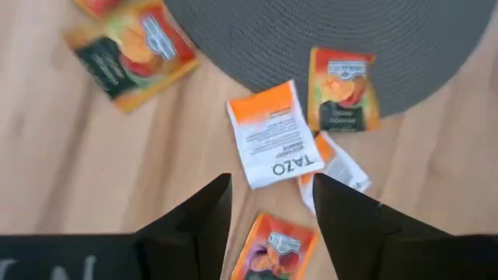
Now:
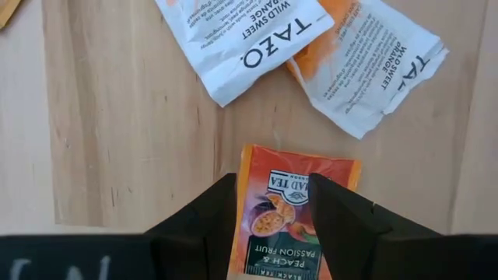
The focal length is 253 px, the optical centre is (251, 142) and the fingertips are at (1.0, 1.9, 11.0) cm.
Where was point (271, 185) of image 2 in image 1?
[269, 240]
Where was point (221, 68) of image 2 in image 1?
[258, 168]
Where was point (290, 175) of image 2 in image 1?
[281, 236]
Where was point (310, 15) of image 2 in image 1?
[313, 157]
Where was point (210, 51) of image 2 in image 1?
[254, 157]
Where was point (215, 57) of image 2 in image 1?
[256, 162]
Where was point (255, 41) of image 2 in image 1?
[281, 160]
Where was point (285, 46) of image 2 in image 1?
[298, 169]
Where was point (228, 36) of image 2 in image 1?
[267, 152]
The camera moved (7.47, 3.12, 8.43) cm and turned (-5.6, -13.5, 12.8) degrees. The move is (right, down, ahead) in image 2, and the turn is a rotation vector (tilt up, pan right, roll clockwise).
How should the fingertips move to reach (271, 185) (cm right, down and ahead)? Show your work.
Match in image 1: (269, 240)
Lens distortion: small
Without the rotation = (269, 240) rotated by (5.6, 13.5, -12.8) degrees = (349, 204)
Parallax in x = 349 - 271 = 78 px
Pixels from centre = 349 - 251 = 98 px
Depth = (focal length × move right - pixels from centre × move ahead) / parallax = (253 × 7.47 - 98 × 8.43) / 78 = (1889.91 - 826.14) / 78 = 1063.77 / 78 = 13.6 cm
Right of the camera = (x - centre x) × depth / focal length = (271 - 251) × 13.6 / 253 = 1.1 cm
Down from the camera = (y - centre y) × depth / focal length = (185 - 142) × 13.6 / 253 = 2.3 cm
From the fingertips = (right, down, depth) - fingertips = (1.1, 2.3, 13.6) - (1.0, 1.9, 11.0) = (0.1, 0.4, 2.6) cm
Between the fingers? no
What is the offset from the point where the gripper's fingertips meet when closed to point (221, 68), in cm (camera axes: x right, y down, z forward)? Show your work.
Match in image 1: (258, 168)
Lens distortion: small
Without the rotation = (258, 168) rotated by (5.6, 13.5, -12.8) degrees = (322, 135)
Parallax in x = 322 - 221 = 101 px
Pixels from centre = 322 - 251 = 71 px
Depth = (focal length × move right - pixels from centre × move ahead) / parallax = (253 × 7.47 - 71 × 8.43) / 101 = (1889.91 - 598.53) / 101 = 1291.38 / 101 = 12.8 cm
Right of the camera = (x - centre x) × depth / focal length = (221 - 251) × 12.8 / 253 = -1.5 cm
Down from the camera = (y - centre y) × depth / focal length = (68 - 142) × 12.8 / 253 = -3.7 cm
From the fingertips = (right, down, depth) - fingertips = (-1.5, -3.7, 12.8) - (1.0, 1.9, 11.0) = (-2.5, -5.6, 1.8) cm
Between the fingers? no
